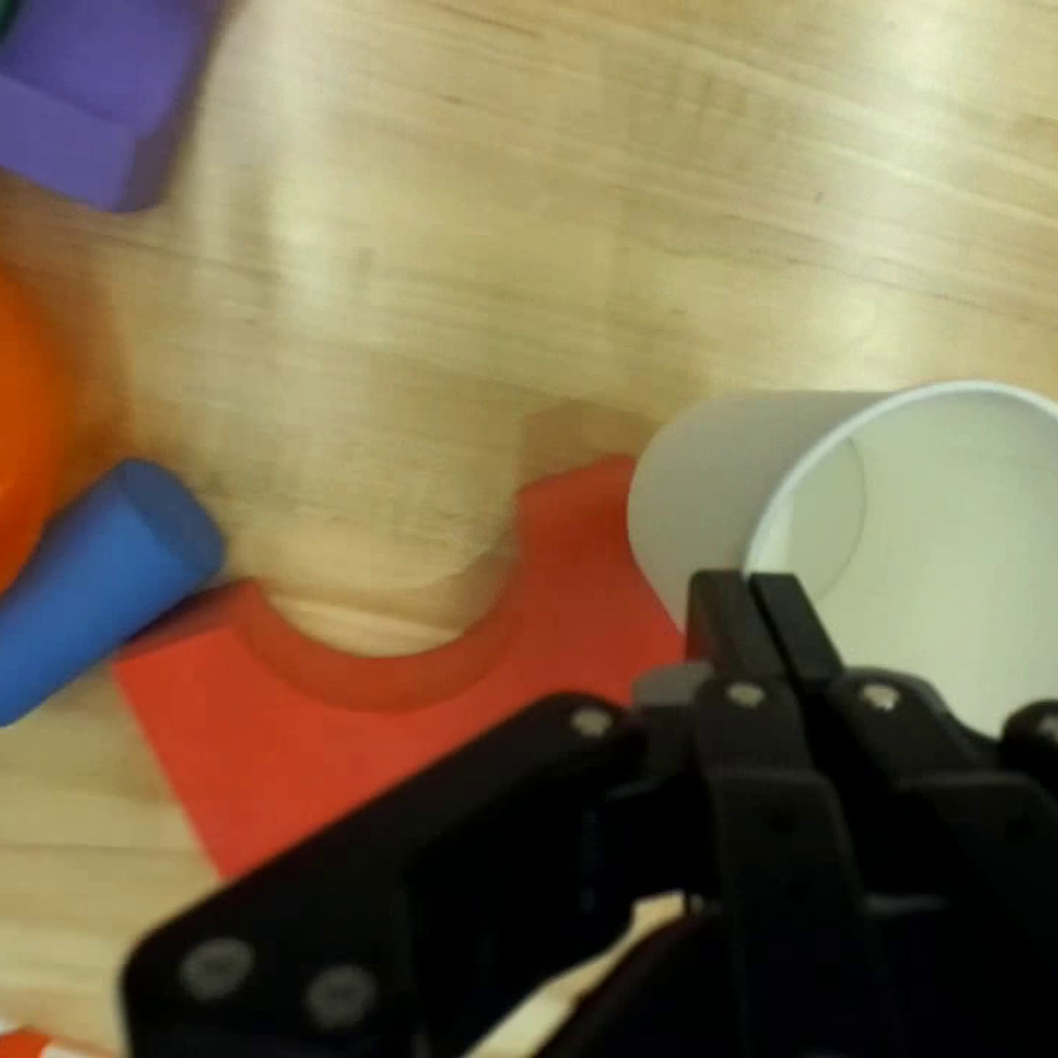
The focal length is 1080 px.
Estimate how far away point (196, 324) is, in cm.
28.8
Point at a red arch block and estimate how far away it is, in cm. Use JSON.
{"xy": [324, 735], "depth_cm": 29.3}
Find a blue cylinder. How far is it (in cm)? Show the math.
Location: (66, 595)
Edge pixels: (31, 561), (113, 653)
Size in pixels = √((113 - 31)² + (653 - 561)²) = 123 px
Real size ≈ 3.1 cm
Depth = focal length × real size / size in pixels = 1080 × 3.1 / 123 = 27.2 cm
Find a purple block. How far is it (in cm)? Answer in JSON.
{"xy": [75, 103], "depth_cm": 24.0}
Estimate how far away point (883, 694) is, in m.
0.13
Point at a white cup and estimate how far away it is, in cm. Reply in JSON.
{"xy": [985, 516], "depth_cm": 22.3}
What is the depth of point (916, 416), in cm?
22.7
